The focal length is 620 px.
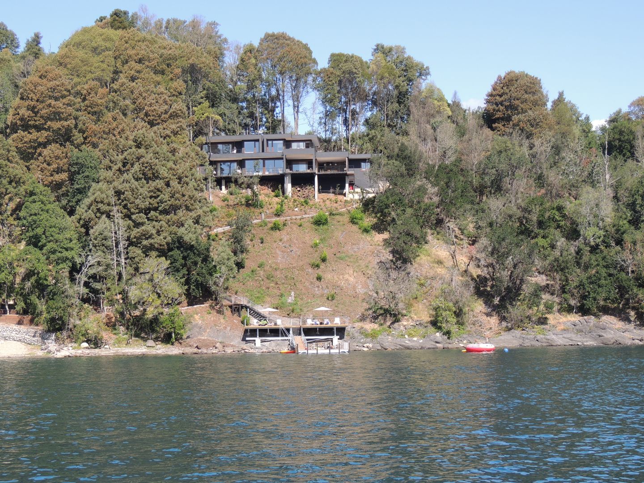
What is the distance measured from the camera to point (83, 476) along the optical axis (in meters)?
23.1

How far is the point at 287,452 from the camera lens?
26312 millimetres

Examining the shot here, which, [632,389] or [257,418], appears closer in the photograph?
[257,418]

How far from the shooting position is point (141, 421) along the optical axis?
3225cm

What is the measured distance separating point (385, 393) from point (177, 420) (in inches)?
545

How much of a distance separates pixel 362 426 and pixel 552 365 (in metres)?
27.0

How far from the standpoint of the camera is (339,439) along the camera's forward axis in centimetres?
2838

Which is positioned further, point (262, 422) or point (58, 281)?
point (58, 281)

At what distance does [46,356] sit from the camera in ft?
206

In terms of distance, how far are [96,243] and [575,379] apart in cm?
5020

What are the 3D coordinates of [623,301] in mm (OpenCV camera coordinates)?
(35562, 7091, 72875)

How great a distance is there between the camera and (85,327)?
210 feet

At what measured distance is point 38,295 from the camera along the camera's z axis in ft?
219

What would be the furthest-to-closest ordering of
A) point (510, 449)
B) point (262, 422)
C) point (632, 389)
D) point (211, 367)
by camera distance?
1. point (211, 367)
2. point (632, 389)
3. point (262, 422)
4. point (510, 449)

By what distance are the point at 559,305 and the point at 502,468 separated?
5418cm

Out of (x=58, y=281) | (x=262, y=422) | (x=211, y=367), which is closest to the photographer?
(x=262, y=422)

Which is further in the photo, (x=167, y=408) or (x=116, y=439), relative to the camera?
(x=167, y=408)

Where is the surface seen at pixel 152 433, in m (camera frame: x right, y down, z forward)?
(-8.19, 9.24, 29.81)

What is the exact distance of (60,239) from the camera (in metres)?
67.1

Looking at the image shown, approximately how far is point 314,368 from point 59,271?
1258 inches

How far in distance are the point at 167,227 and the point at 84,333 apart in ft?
48.1

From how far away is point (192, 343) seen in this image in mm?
67062

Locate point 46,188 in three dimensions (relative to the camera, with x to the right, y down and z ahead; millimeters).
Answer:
(-32924, -6392, 73938)
